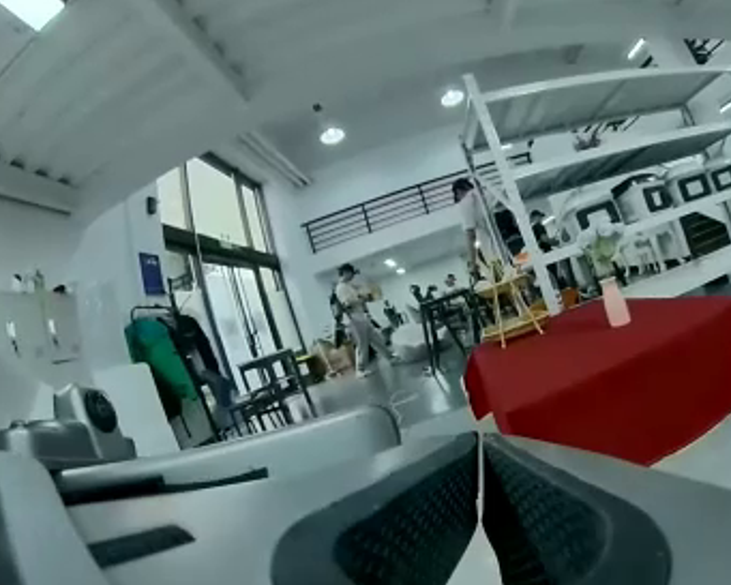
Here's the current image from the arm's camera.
- Find a vase. Give the pixel, then the depth in m.
= (614,307), 0.67 metres
